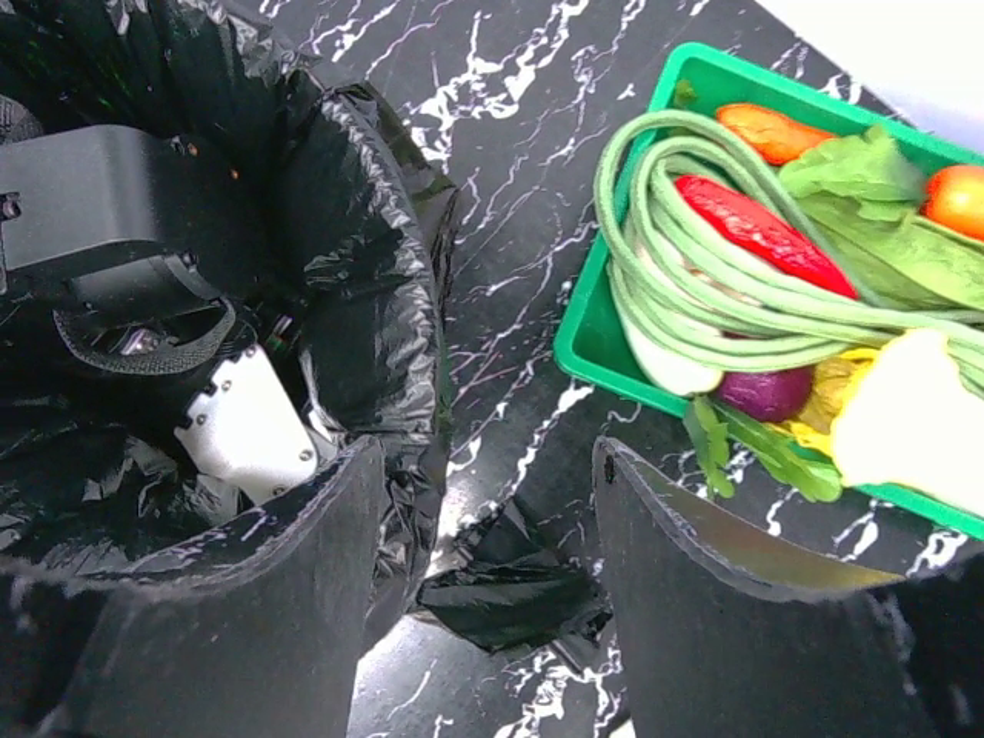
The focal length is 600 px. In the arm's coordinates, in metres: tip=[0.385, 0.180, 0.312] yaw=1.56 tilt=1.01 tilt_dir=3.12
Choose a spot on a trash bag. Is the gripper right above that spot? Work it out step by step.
Trash bag: at (100, 492)
Spot straight below the gripper: (489, 460)
Error right in the image ≈ -0.142 m
Error up in the image ≈ -0.013 m
Image right, in the arm's axes = (cos(yaw), sin(yaw)) = (cos(1.56), sin(1.56)) = (0.011, 1.000)
Image up, in the arm's axes = (-sin(yaw), cos(yaw)) = (-1.000, 0.011)
Move = error right × image right + error up × image up = -0.142 × (0.011, 1.000) + (-0.013) × (-1.000, 0.011) = (0.011, -0.142) m
Target = tip + move = (0.385, 0.180) + (0.011, -0.142) = (0.396, 0.038) m
Distance to move = √(0.011² + (-0.142)²) = 0.142 m
Lined up (within 0.02 m)? 0.142 ≥ 0.02, so no
